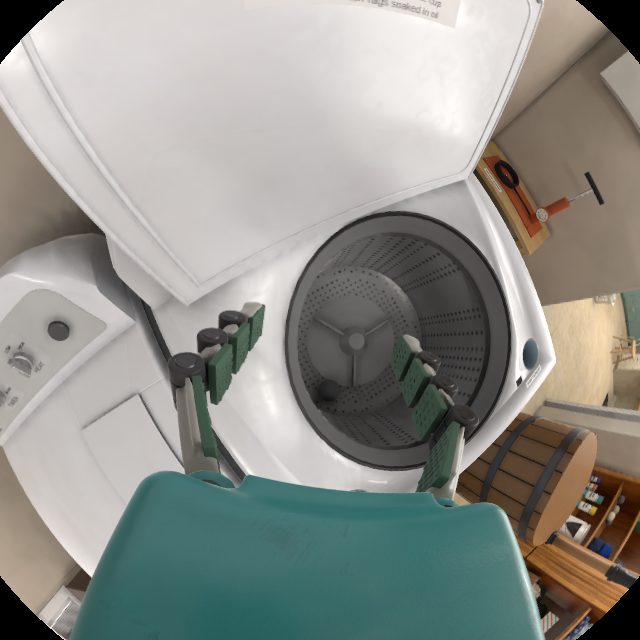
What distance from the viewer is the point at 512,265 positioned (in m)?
0.406

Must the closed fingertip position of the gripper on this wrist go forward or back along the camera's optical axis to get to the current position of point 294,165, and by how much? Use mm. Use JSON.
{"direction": "forward", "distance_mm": 56}

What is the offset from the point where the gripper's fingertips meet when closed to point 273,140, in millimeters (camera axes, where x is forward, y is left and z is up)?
(20, 46, 167)

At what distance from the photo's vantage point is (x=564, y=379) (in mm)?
1565

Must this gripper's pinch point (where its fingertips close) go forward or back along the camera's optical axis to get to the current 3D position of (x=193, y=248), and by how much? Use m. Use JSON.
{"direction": "forward", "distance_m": 0.077}

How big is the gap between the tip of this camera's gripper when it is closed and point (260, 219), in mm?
172

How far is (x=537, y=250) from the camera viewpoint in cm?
98.9

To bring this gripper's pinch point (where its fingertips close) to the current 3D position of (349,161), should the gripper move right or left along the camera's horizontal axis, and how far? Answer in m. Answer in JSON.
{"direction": "right", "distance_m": 0.026}

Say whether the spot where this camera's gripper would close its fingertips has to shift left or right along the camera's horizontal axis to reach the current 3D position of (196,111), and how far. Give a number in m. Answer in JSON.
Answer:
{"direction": "left", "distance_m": 0.092}

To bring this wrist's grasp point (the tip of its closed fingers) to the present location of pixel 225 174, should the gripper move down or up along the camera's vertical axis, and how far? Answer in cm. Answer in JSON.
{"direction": "up", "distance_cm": 13.8}

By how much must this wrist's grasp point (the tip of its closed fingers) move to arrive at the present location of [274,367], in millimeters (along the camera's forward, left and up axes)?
(177, 68, -50)

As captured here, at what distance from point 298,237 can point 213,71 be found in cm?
23.1

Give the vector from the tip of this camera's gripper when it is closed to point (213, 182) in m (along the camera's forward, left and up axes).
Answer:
(0.026, 0.097, 0.132)

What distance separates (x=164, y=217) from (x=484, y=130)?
1.573 ft

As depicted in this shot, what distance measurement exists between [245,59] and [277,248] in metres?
0.230

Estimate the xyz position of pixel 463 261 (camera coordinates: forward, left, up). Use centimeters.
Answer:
(42.9, -28.8, 11.7)

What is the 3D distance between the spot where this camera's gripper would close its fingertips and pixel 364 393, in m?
0.702

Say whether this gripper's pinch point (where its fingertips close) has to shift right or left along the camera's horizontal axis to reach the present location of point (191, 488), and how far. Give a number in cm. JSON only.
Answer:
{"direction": "left", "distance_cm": 2.9}

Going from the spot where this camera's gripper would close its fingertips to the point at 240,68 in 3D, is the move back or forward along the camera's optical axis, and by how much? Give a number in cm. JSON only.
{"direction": "back", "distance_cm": 5.1}

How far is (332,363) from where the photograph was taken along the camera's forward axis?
0.781 meters
